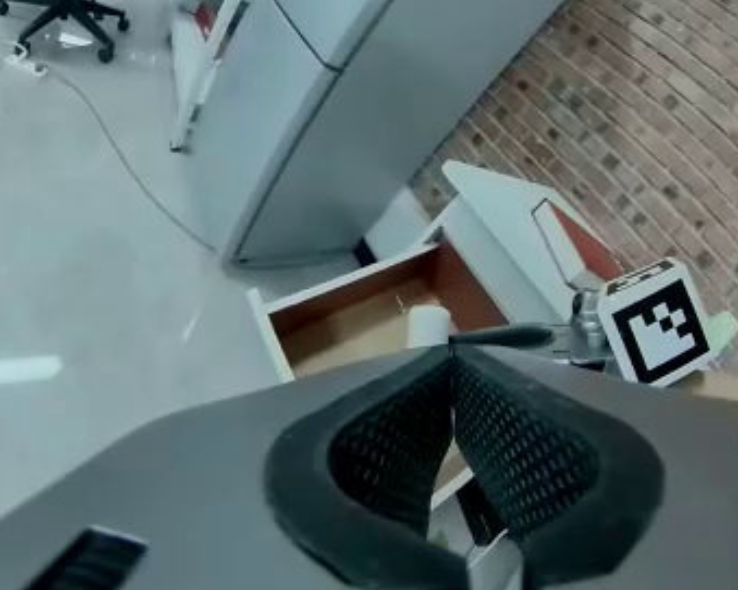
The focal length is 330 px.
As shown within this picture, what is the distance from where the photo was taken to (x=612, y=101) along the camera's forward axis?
2.114ft

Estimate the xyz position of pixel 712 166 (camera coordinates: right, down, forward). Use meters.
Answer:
(0.878, -0.267, 0.514)

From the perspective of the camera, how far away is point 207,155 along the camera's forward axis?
1.004 m

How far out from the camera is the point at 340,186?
96.5 cm

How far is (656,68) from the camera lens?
52.8 centimetres

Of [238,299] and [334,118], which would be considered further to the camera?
[238,299]

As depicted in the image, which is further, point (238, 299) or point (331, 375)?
point (238, 299)

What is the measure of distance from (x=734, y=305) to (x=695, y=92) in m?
0.606

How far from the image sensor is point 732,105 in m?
0.421

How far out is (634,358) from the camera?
0.165 meters

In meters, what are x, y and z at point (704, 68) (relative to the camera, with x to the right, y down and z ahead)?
(0.879, -0.541, 0.436)

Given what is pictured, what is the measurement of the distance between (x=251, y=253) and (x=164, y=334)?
34.7cm

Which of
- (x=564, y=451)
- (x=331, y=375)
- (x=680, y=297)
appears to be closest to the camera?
(x=564, y=451)

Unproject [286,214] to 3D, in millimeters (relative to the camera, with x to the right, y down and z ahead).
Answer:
(-247, -225, 961)

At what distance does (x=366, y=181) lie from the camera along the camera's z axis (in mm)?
1008

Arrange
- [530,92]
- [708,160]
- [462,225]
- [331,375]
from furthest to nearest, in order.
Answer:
[530,92], [708,160], [462,225], [331,375]

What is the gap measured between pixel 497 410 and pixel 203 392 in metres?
0.923

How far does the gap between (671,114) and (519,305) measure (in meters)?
0.765

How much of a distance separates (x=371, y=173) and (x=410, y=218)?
28.6 centimetres

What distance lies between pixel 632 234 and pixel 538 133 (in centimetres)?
42.0

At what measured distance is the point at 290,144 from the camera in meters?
0.722

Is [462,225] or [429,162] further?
[429,162]

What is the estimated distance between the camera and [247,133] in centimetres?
79.1
